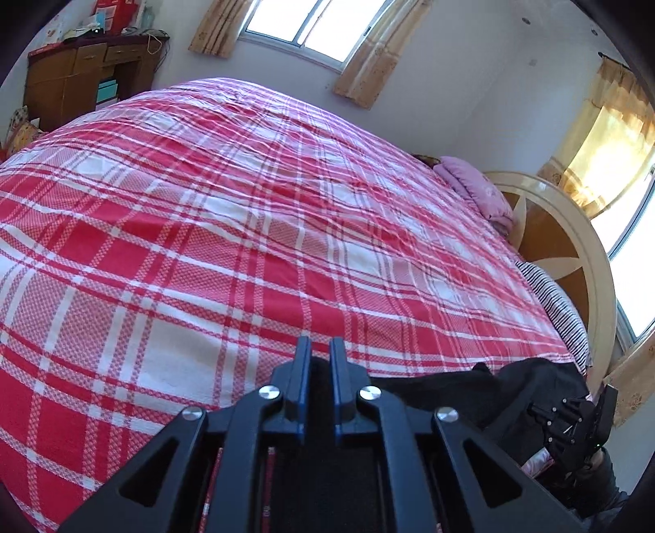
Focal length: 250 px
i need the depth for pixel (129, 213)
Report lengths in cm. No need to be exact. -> Pixel (129, 213) has a depth from the camera of 16 cm.
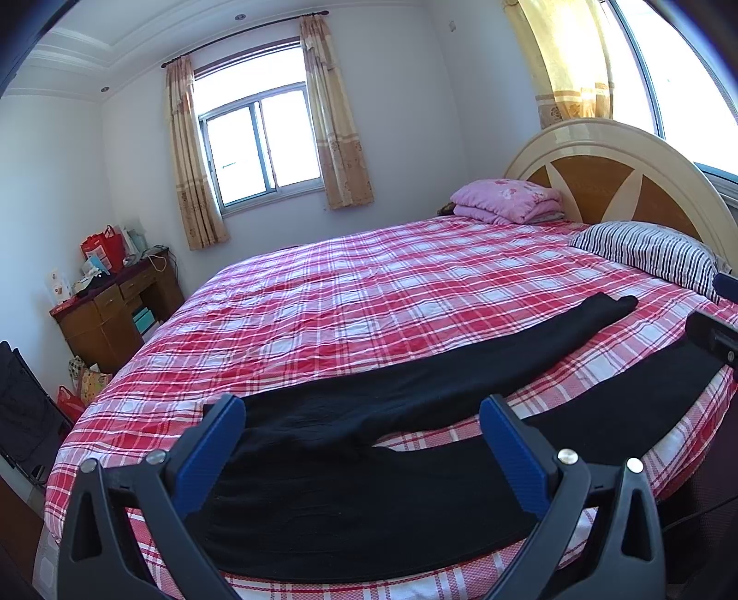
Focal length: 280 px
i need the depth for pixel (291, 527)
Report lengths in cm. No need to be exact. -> Pixel (291, 527) has a depth from the camera of 23 cm.
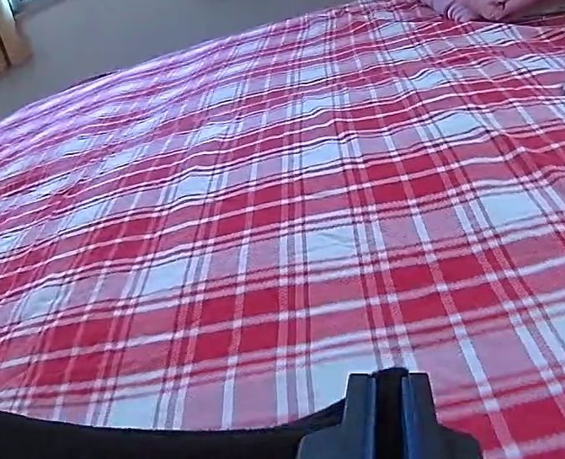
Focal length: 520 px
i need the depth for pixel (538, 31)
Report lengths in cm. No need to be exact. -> Pixel (538, 31) has a depth from the camera of 76 cm.
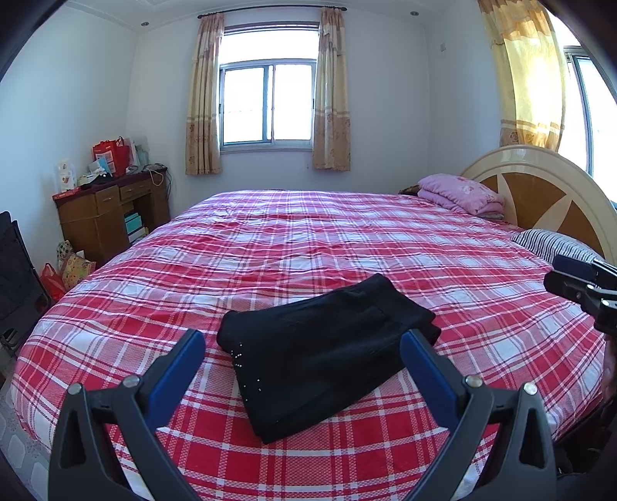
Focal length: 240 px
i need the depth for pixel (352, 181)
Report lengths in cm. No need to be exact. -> Pixel (352, 181) has a depth from the camera of 226 cm.
